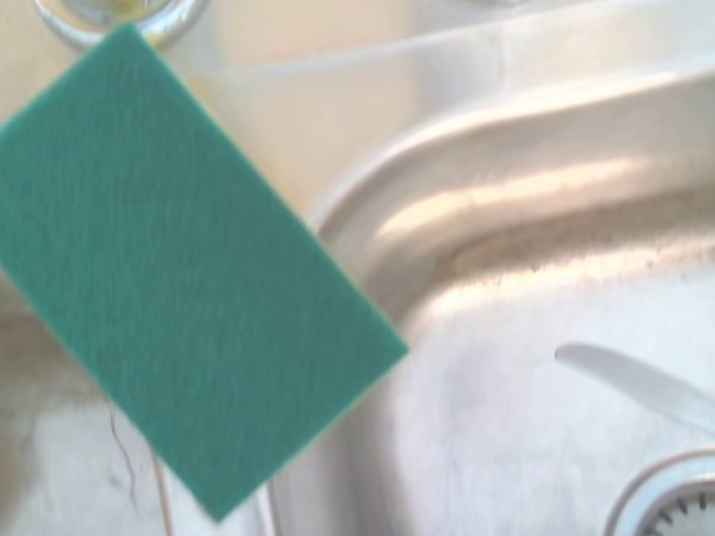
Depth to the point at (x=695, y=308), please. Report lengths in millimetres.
416 millimetres
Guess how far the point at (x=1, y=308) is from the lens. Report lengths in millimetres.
412 millimetres
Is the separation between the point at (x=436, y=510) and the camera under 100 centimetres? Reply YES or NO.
YES
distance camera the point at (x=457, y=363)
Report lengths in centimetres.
41.8 centimetres
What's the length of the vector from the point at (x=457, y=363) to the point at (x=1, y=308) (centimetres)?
24.2 centimetres
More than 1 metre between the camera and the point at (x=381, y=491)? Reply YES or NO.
NO
